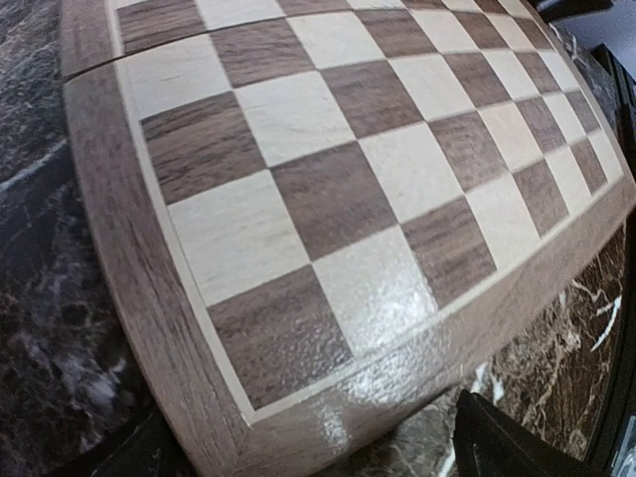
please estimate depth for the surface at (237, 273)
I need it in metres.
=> I'd estimate 0.089 m.
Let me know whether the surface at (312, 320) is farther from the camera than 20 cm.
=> No
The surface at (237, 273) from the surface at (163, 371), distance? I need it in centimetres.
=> Straight line: 3.3 cm.
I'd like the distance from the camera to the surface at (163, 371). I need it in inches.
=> Close to 3.1 in.
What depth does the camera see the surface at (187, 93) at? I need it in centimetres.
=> I'd say 9.6 cm.
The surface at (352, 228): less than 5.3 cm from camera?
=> No
